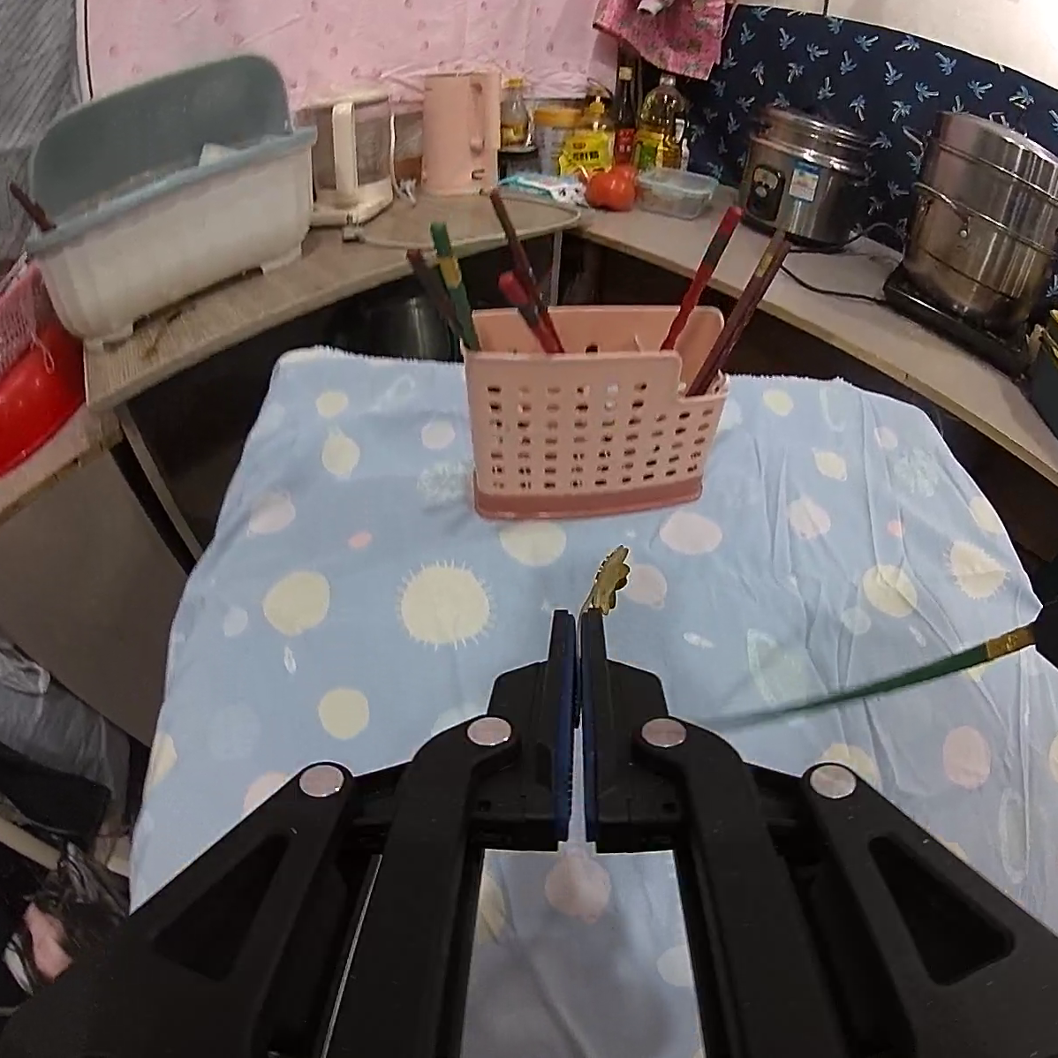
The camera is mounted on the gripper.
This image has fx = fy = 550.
### If this photo were flipped horizontally, which side would the blue patterned cloth @ (858,75) be on, right or left?
left

### Would a small pan to the left move the blue patterned cloth @ (858,75) closer to the edge of the picture?
yes

